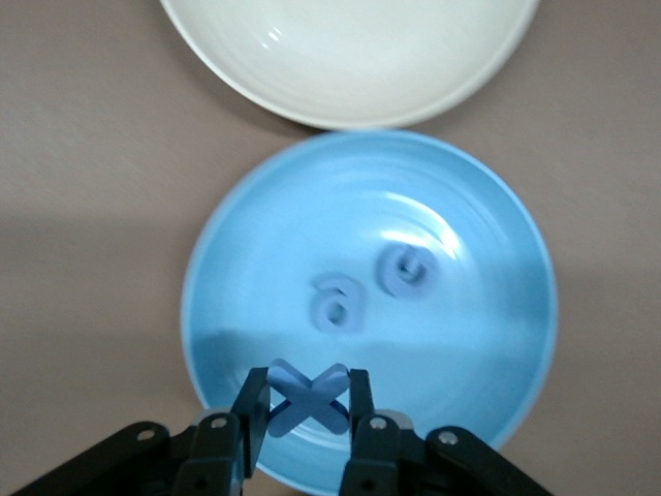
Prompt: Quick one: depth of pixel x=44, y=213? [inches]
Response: It's 8.3 inches away.

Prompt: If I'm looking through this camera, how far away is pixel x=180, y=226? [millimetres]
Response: It's roughly 217 millimetres from the lens.

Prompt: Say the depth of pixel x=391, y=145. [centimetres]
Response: I'd say 20.1 centimetres.

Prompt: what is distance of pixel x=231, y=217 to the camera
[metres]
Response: About 0.196 metres from the camera.

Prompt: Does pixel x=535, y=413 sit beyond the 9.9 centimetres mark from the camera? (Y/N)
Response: Y

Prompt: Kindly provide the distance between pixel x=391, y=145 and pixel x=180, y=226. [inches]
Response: Best guess: 4.7 inches.

